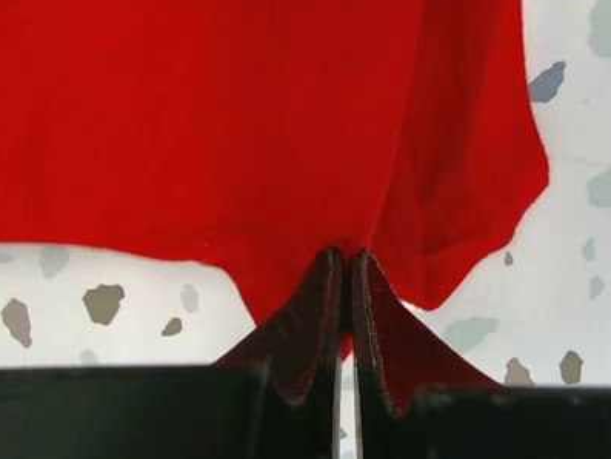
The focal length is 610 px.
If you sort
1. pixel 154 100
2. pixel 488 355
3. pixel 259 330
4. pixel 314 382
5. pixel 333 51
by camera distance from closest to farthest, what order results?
pixel 314 382 → pixel 259 330 → pixel 333 51 → pixel 154 100 → pixel 488 355

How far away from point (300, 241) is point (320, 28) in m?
0.068

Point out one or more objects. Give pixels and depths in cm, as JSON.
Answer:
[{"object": "red t-shirt", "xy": [140, 31], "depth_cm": 19.6}]

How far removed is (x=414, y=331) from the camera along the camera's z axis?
0.094 meters

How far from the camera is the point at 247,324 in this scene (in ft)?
0.775

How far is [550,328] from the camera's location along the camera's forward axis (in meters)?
0.217

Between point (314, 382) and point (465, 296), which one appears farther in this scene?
point (465, 296)

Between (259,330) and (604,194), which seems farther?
(604,194)

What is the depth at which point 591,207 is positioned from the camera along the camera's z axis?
200 millimetres

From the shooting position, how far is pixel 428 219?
0.201 metres

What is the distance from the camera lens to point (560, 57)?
0.187 meters

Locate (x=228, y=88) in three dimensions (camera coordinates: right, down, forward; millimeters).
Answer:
(-24, -45, 194)

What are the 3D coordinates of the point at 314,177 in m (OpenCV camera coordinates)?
(0.003, -0.017, 0.194)

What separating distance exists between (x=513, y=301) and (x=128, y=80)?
0.154 m

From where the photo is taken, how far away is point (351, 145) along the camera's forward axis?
188 millimetres

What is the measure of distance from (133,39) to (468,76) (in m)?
0.108

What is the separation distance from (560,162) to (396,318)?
0.126m

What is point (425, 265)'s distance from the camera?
205 mm
